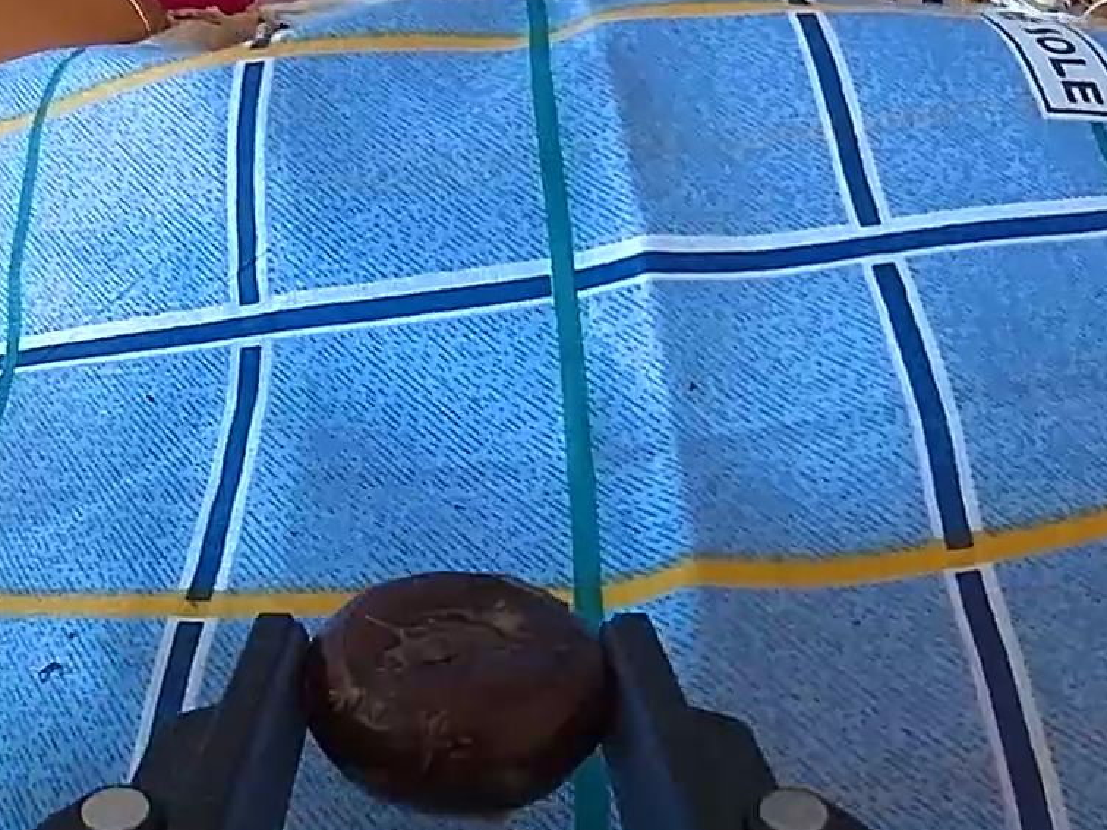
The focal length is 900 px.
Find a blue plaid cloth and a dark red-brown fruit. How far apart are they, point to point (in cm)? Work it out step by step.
Blue plaid cloth: pixel (1106, 447), depth ≈ 15.1 cm
Dark red-brown fruit: pixel (447, 691), depth ≈ 10.0 cm
Difference across the image ≈ 14.0 cm
Depth difference = 15.1 − 10.0 = 5.1 cm
Total distance = √(difference across the image² + depth difference²) = √(14.0² + 5.1²) = 14.9 cm
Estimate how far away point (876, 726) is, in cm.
13.2
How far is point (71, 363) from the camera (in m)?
0.23
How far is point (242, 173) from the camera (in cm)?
22.2
